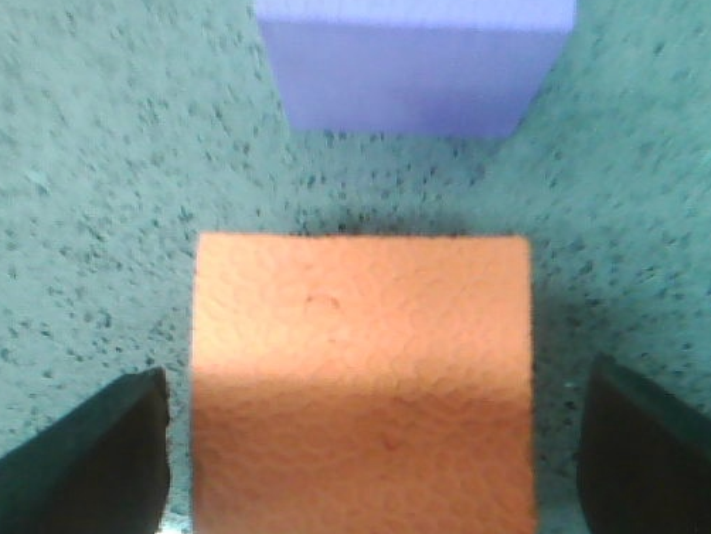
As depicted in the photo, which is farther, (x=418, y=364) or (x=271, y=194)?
(x=271, y=194)

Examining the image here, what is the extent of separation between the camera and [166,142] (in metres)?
0.19

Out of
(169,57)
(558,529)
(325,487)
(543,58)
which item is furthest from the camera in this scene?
(169,57)

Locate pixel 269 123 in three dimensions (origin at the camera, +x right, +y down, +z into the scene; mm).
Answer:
(-24, -40, 193)

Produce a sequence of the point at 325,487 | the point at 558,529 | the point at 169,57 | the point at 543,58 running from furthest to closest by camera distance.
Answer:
the point at 169,57
the point at 558,529
the point at 543,58
the point at 325,487

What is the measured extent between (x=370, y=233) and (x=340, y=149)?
0.97 inches

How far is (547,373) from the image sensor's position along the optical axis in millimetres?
182

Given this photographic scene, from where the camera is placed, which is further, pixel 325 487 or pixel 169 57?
pixel 169 57

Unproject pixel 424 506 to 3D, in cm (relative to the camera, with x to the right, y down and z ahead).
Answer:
(1.2, 4.0, 11.8)

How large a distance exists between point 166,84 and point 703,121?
149mm

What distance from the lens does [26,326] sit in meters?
0.19

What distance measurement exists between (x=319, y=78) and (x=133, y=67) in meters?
0.07

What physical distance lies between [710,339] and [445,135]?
0.09 metres

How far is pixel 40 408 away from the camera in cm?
18.4

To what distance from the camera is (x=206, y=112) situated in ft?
0.64

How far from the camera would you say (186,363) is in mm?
184

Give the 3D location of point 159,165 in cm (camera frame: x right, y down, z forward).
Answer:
(-5.4, -2.8, 19.2)

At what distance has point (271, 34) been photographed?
0.14 metres

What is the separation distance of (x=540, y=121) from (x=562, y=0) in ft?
0.20

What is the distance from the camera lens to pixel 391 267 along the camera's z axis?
0.407 feet

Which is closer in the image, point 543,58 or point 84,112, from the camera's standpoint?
point 543,58

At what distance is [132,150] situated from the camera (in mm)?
193

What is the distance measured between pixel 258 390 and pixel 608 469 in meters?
0.06
